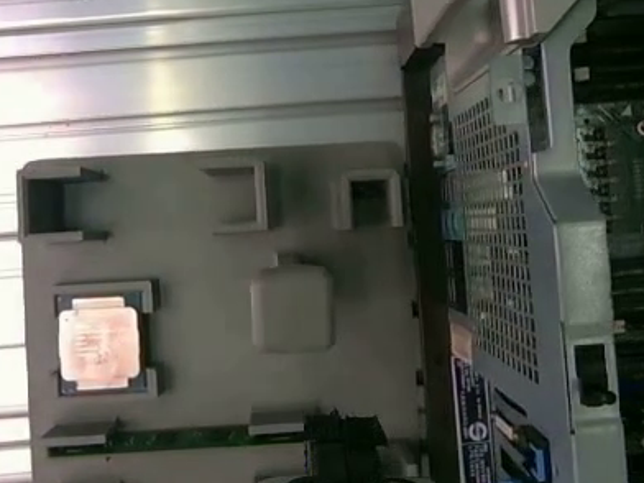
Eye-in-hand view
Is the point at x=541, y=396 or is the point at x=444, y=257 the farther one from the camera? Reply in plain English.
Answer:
Farther: the point at x=444, y=257
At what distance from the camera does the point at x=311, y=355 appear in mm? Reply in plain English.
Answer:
Close to 372 mm.
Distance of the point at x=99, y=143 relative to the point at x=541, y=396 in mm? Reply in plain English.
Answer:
approx 268 mm
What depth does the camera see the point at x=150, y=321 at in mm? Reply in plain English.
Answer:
Looks like 366 mm.
